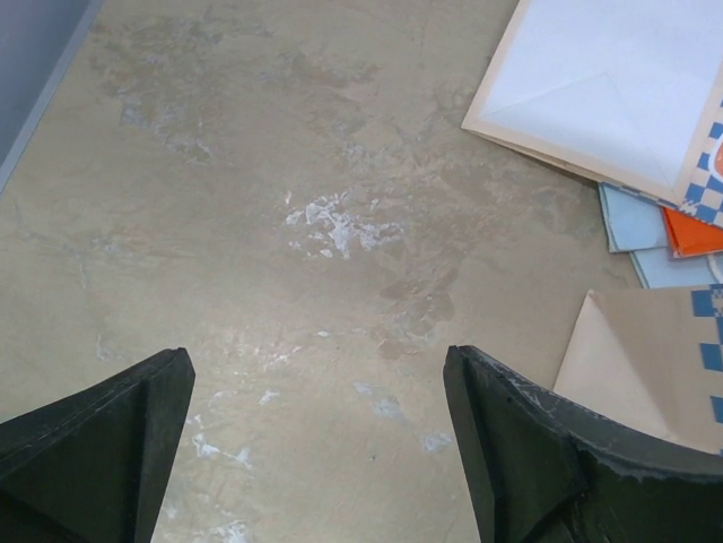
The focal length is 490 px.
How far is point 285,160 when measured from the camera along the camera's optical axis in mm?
331

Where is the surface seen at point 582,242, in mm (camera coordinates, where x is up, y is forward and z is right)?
(19, 332, 149)

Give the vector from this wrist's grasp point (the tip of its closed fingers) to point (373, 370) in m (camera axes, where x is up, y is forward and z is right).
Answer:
(-0.036, 0.159, 0.020)

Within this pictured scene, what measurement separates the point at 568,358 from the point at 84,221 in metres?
0.329

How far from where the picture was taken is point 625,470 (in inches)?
2.41

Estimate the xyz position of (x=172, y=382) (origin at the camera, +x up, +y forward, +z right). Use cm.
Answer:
(-3.1, 13.1, -5.2)

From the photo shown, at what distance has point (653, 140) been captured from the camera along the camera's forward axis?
32.4 centimetres

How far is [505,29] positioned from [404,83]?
8.6 centimetres

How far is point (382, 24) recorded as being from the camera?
1.173 feet

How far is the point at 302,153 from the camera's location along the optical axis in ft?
1.092

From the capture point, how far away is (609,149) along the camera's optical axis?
0.325 metres

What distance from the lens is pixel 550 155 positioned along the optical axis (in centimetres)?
32.9

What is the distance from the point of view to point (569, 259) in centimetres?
32.9

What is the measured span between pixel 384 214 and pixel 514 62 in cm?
14.4

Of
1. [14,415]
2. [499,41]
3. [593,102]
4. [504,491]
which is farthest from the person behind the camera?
[499,41]

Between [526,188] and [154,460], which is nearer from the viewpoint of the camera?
[154,460]

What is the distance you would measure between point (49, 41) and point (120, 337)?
0.245 meters

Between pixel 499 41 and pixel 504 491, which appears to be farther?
pixel 499 41

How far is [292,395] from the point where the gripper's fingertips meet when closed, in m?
0.164

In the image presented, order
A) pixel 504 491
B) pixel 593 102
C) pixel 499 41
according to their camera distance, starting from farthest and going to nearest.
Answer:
pixel 499 41, pixel 593 102, pixel 504 491

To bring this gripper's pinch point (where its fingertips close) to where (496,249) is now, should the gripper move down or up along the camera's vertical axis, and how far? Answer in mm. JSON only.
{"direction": "up", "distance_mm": 41}

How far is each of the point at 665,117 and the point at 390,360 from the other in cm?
24.4

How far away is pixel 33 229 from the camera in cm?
31.1

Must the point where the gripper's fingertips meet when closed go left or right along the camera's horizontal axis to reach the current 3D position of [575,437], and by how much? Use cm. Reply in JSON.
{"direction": "right", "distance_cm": 4.8}

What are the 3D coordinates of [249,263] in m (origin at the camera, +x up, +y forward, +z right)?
(0.006, 0.315, -0.074)

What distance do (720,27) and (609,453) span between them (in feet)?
1.295

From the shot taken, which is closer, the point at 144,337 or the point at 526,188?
the point at 144,337
